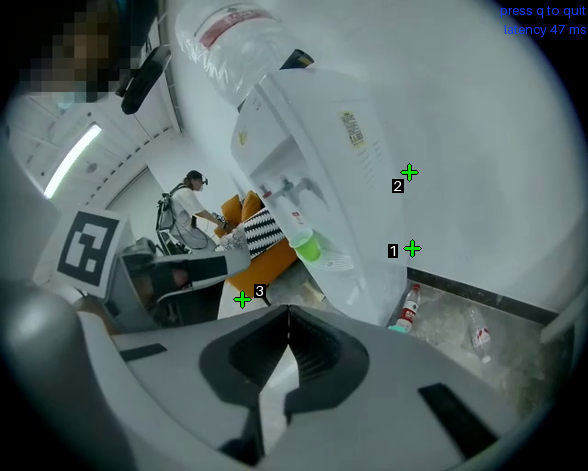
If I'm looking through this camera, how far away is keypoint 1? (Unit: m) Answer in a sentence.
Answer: It's 0.456 metres away.
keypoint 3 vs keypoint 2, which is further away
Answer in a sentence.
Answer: Keypoint 3 is the farther one.
